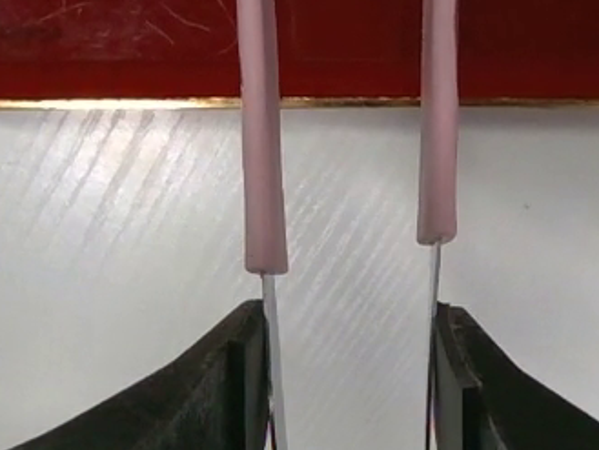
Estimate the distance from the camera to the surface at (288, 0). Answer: 209 millimetres
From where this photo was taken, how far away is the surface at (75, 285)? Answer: 246 millimetres
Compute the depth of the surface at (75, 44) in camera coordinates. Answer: 216 millimetres
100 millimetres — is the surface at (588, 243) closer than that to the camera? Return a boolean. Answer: false
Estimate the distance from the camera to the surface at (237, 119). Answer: 224 millimetres
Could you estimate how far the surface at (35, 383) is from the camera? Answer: 260 millimetres
